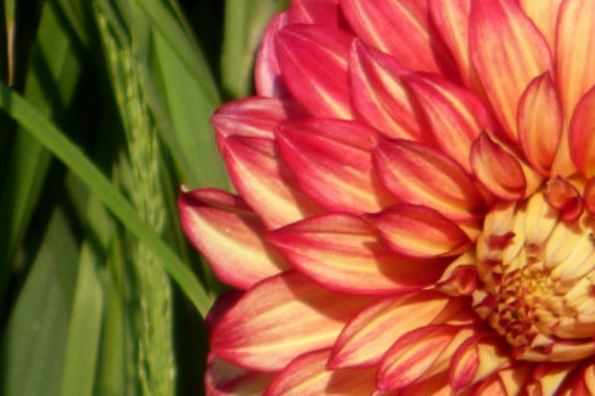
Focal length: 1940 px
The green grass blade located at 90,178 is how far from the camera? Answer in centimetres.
31.3 centimeters.
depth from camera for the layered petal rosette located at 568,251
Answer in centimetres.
28.8 centimeters.
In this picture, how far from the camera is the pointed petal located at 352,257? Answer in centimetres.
28.7 centimeters.
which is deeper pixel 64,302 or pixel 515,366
Pixel 64,302.
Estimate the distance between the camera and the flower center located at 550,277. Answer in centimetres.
28.6 centimeters.
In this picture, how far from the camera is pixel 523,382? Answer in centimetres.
29.1 centimeters.
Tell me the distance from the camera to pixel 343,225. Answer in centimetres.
28.4 centimeters.
